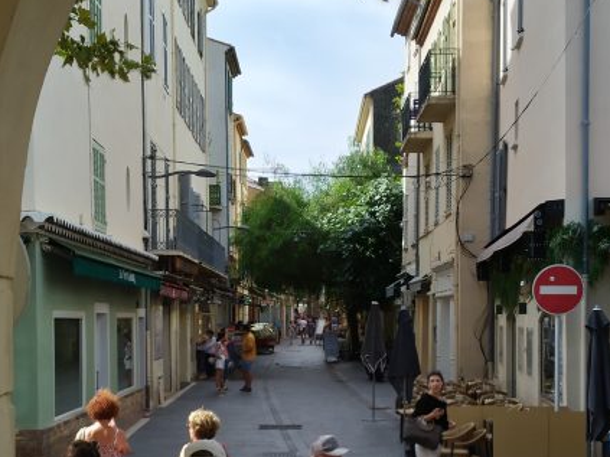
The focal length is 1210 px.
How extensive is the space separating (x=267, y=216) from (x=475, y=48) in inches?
1121

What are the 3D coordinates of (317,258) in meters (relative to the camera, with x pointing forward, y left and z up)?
(52.73, -0.57, -1.35)

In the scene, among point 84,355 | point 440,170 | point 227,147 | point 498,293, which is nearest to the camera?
point 84,355

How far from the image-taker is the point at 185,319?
3972 cm

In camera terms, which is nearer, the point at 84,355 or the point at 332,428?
the point at 84,355

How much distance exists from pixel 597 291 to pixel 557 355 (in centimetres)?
172

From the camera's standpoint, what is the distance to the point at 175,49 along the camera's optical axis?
33163 millimetres

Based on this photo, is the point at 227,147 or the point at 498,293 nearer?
the point at 498,293

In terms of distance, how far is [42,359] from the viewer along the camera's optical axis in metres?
15.0

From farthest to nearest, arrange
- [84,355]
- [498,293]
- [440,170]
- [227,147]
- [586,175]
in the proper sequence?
1. [227,147]
2. [440,170]
3. [498,293]
4. [84,355]
5. [586,175]

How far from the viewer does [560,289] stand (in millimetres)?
12432

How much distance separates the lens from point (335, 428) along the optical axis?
23.2 m

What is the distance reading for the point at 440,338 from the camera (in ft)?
99.6

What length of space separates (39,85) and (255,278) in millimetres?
51883

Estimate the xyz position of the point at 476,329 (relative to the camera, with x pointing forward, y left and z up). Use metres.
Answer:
(25.52, -3.64, -2.15)

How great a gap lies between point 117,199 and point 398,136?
26.6 m

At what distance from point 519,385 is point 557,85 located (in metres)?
5.81

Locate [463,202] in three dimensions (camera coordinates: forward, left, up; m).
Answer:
(26.02, -3.40, 0.54)

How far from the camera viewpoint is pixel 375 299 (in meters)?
45.5

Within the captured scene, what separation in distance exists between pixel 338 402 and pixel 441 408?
17.2 m

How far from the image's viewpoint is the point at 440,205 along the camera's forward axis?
29399mm

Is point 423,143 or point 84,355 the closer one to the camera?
point 84,355

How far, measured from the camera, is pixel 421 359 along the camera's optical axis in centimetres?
3541
